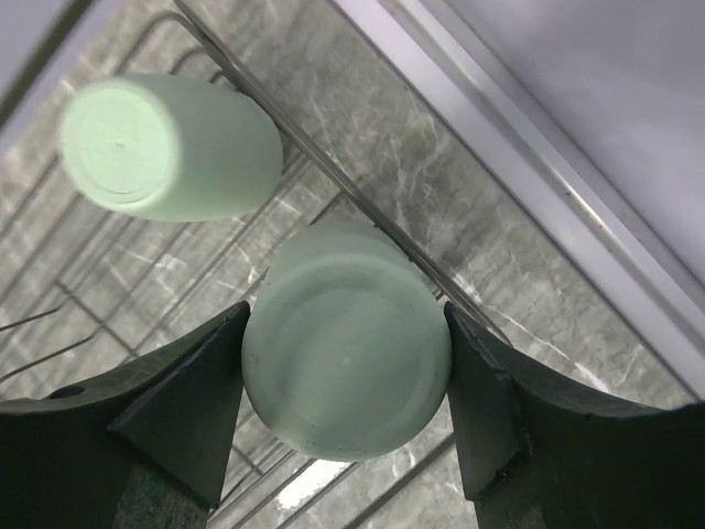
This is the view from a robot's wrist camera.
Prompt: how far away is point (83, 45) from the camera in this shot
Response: 29.3 cm

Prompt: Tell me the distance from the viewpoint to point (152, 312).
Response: 32.5 cm

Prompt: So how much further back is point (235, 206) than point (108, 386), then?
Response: 15.9 cm

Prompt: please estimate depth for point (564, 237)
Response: 28.5 cm

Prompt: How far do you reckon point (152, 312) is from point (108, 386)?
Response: 27.0 cm

